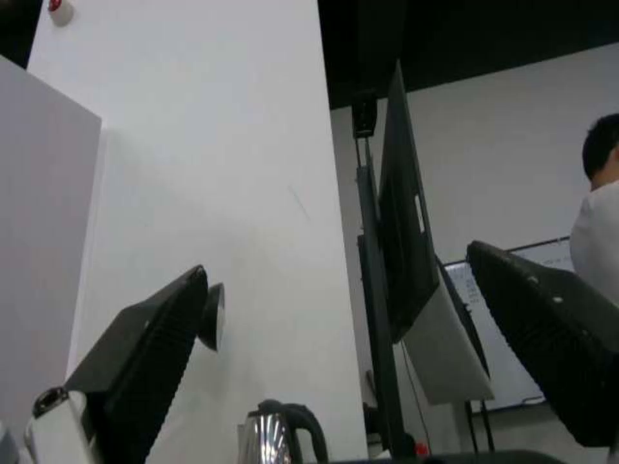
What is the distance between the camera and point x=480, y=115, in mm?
3169 mm.
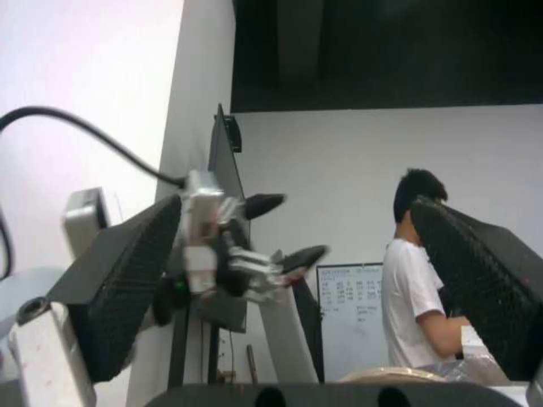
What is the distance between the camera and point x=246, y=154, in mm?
3282 mm.
